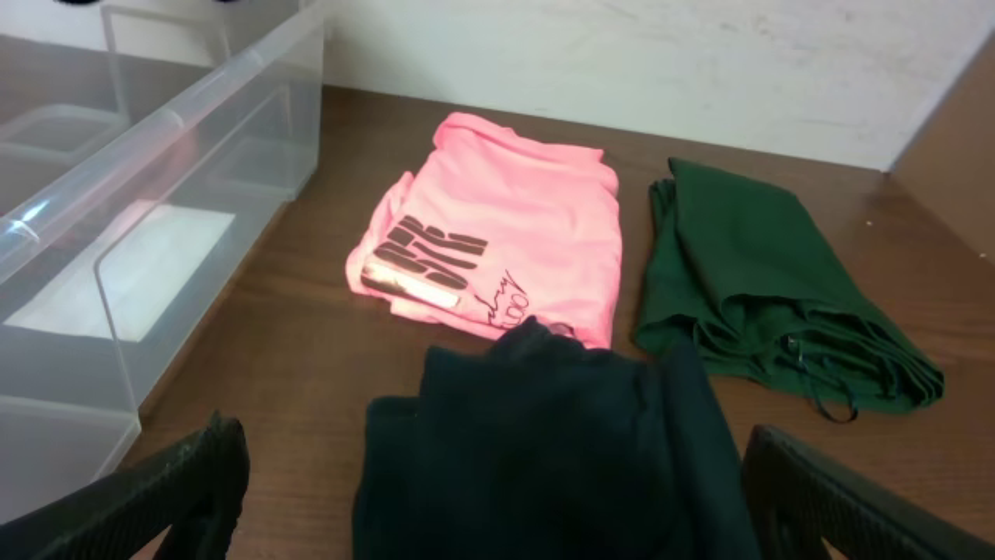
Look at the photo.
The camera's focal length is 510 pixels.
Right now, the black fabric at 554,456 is 0.158 meters from the gripper tips.
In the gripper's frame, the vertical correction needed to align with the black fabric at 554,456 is 0.107 meters down.
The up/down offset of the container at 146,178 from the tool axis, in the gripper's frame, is 0.025 meters up.
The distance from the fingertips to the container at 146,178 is 0.187 meters.
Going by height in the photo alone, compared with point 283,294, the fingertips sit lower.
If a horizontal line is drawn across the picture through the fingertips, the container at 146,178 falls above it.
